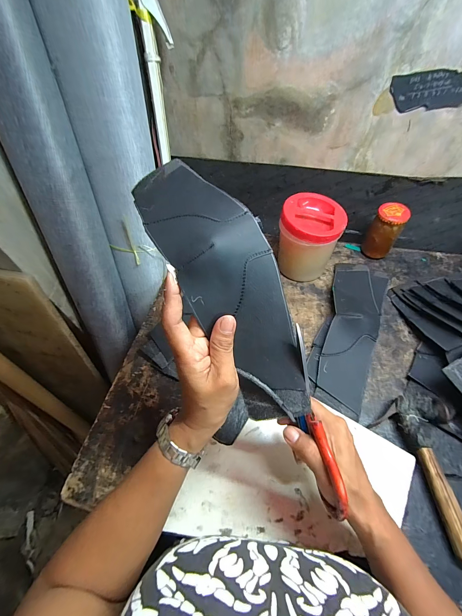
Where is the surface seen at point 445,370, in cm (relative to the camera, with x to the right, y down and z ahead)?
(31.2, 9.1, 37.9)

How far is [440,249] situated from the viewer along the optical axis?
0.64 meters

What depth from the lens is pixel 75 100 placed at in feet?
1.25

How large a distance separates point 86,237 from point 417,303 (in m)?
0.63

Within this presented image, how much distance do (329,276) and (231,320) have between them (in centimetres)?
42.6

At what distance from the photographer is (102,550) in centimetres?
23.5

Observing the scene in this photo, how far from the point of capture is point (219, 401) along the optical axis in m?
0.23

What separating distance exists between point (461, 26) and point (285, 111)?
0.865ft

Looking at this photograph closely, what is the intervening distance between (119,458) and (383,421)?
1.348 feet

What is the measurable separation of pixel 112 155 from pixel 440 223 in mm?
700

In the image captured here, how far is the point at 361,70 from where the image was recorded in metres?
0.44

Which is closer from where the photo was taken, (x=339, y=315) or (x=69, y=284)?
(x=339, y=315)

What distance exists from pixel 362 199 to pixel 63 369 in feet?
2.91

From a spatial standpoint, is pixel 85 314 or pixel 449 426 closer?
pixel 449 426

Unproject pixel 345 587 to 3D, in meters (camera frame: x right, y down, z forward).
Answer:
(0.090, 0.219, 0.204)

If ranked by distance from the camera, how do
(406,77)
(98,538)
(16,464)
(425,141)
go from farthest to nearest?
(16,464) > (425,141) > (406,77) > (98,538)

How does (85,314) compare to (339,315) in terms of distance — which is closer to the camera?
(339,315)

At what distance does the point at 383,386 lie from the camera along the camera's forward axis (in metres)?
0.44

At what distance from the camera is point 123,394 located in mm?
444

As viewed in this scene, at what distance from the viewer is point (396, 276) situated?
579 millimetres

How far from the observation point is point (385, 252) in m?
0.59

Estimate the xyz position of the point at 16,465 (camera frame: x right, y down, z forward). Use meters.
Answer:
(-0.727, 0.536, 0.882)

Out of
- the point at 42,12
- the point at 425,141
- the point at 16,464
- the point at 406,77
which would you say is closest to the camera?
the point at 42,12
